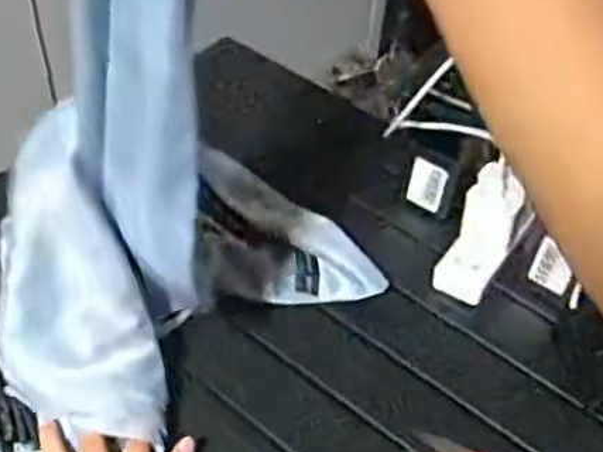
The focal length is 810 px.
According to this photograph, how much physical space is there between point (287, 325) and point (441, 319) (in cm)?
12.8

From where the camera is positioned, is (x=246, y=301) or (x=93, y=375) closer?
(x=93, y=375)

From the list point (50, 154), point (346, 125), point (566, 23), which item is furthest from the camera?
point (346, 125)

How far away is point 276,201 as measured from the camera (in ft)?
2.315

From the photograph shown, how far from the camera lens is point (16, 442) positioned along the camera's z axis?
54.0 cm

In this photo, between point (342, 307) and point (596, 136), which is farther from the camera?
point (342, 307)

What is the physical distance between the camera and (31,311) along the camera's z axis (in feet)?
1.805

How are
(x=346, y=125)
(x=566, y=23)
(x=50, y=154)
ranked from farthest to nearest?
(x=346, y=125)
(x=50, y=154)
(x=566, y=23)

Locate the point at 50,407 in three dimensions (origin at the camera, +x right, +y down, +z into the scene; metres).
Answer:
(-0.174, 0.126, 0.550)

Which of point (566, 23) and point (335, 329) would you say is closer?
point (566, 23)

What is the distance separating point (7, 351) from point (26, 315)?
28 millimetres

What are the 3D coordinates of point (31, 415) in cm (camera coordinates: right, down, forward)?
(-18.7, 13.1, 54.9)

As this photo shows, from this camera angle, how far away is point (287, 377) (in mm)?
617

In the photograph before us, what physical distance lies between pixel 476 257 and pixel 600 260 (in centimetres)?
36.1

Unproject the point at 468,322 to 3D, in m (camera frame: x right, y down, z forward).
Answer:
(0.137, 0.080, 0.669)

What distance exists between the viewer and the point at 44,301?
552 millimetres

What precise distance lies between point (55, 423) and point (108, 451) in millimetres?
42

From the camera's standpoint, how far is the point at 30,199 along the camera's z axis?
543 mm

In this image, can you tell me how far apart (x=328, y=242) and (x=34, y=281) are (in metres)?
0.244

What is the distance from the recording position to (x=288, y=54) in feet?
3.283

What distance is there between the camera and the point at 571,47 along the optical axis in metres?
0.296

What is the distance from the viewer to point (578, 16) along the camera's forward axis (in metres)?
0.295

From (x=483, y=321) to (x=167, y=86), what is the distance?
360mm
